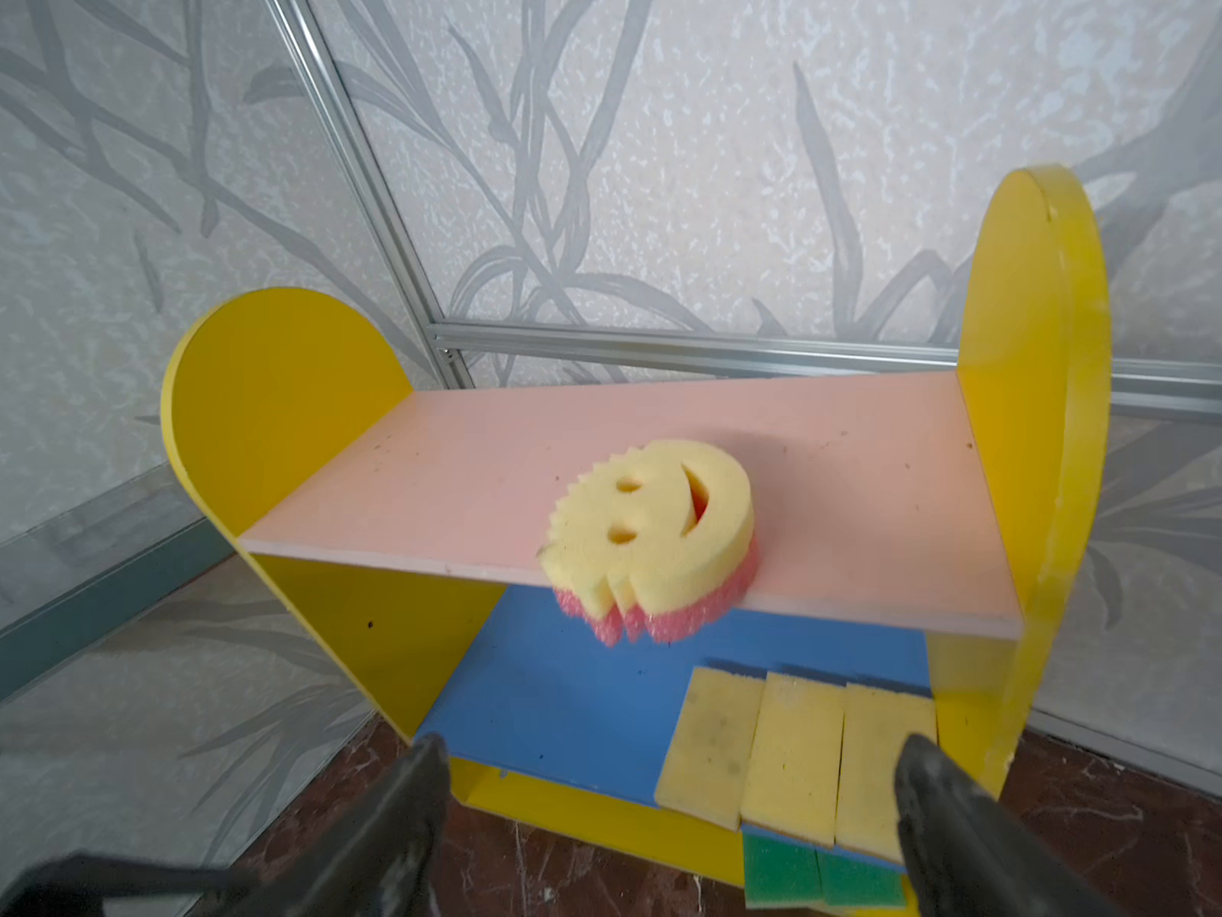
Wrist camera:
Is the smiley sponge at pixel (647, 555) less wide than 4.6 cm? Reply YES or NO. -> NO
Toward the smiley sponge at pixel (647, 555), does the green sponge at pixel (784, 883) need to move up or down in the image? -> Up
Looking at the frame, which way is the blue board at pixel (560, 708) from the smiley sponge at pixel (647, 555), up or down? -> Down
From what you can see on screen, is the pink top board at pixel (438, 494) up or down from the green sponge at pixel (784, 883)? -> Up
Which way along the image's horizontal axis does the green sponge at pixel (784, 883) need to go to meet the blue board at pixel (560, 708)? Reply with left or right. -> Left
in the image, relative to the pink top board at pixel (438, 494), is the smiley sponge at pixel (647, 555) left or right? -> Right
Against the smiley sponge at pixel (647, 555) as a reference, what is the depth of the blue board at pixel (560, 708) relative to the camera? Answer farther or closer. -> Farther
